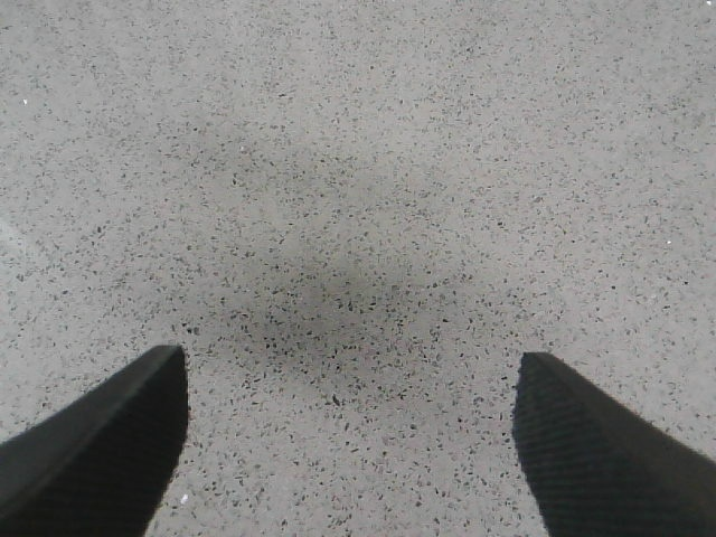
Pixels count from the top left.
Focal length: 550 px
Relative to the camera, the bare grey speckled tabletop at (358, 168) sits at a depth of 0.336 m.
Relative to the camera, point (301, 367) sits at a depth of 0.285 m.
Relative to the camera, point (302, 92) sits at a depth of 0.360 m.
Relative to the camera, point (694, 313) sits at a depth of 0.300 m.
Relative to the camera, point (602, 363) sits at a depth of 0.288 m.
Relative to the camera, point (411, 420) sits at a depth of 0.275 m.
